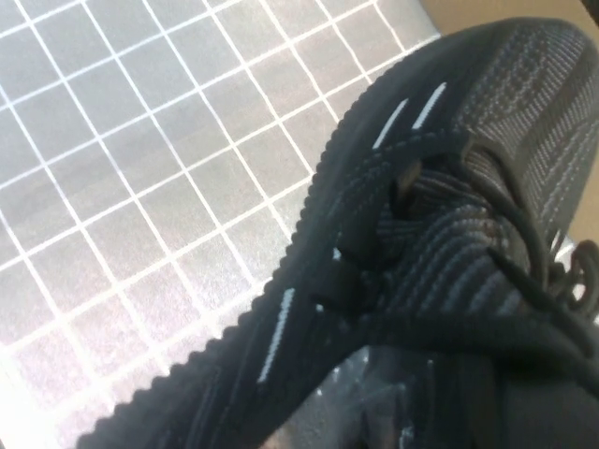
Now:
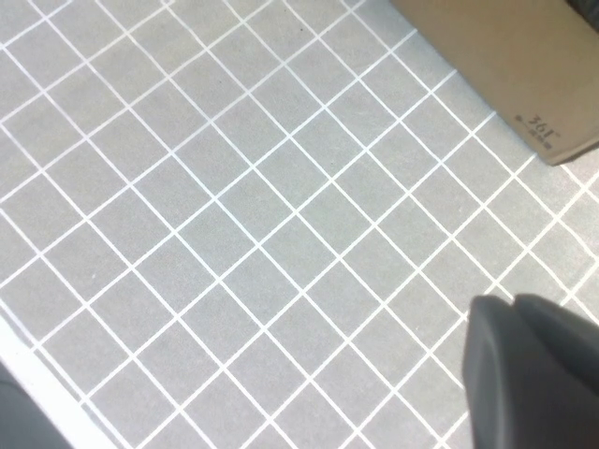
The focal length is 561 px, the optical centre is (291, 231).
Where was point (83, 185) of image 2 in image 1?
[121, 250]
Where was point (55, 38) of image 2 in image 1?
[122, 83]
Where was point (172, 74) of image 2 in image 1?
[238, 143]
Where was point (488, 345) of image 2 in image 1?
on the gripper
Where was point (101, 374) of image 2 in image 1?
out of view
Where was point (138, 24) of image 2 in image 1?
[211, 82]
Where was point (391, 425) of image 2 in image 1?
out of view
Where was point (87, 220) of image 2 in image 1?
[118, 289]
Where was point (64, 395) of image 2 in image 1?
out of view
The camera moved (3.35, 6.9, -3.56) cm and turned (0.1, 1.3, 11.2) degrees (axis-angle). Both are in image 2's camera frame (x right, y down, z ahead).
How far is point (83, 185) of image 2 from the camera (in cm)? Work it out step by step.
Match in image 1: (121, 250)
Lens distortion: small
Without the rotation = (121, 250) rotated by (-0.1, -1.3, -11.2) degrees = (114, 285)
Shift in y = 285 - 185 = 100 px
Pixels from centre = 285 - 231 = 54 px
Depth = (focal length · move down - pixels from centre · move ahead) / shift = (561 · 6.9 - 54 · (-3.56)) / 100 = (3870.9 - (-192.24)) / 100 = 4063.14 / 100 = 40.6 cm
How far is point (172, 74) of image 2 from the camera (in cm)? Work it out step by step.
Match in image 1: (238, 143)
Lens distortion: small
Without the rotation = (238, 143) rotated by (-0.1, -1.3, -11.2) degrees = (209, 157)
Shift in y = 157 - 74 = 83 px
Pixels from centre = 157 - 231 = -74 px
Depth = (focal length · move down - pixels from centre · move ahead) / shift = (561 · 6.9 - (-74) · (-3.56)) / 83 = (3870.9 - 263.44) / 83 = 3607.46 / 83 = 43.5 cm
